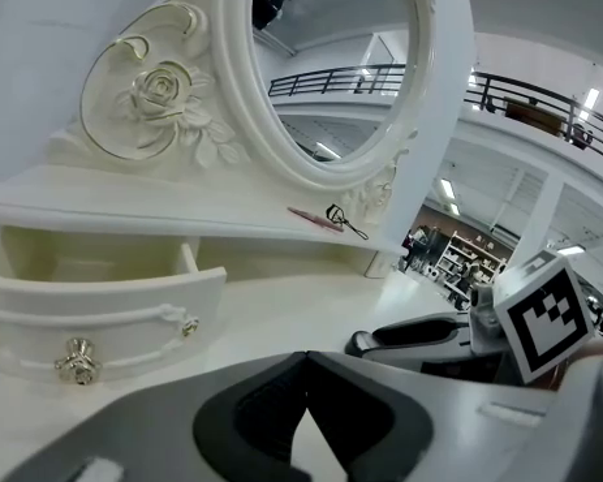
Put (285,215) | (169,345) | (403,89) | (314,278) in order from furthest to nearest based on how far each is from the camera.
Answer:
(403,89), (314,278), (285,215), (169,345)

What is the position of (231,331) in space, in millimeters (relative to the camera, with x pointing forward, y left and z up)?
(166, 66, -84)

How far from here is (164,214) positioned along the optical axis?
0.127m

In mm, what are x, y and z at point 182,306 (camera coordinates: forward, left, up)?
(101, 70, -37)

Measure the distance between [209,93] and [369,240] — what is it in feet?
1.183

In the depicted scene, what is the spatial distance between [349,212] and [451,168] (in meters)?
4.634

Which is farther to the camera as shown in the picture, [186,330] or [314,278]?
[314,278]

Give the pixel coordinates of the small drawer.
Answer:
[90, 306]

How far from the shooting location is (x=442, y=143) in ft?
2.450

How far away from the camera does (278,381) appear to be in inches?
2.79

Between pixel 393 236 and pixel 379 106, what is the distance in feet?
11.864

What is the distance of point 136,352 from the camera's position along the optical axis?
8.4cm

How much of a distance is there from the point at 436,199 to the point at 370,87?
3110 mm

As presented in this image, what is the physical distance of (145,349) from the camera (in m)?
0.088

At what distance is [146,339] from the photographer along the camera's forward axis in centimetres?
8.7

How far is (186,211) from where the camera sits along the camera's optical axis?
0.148 m

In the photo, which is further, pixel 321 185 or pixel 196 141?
pixel 321 185

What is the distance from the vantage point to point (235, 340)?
159 mm
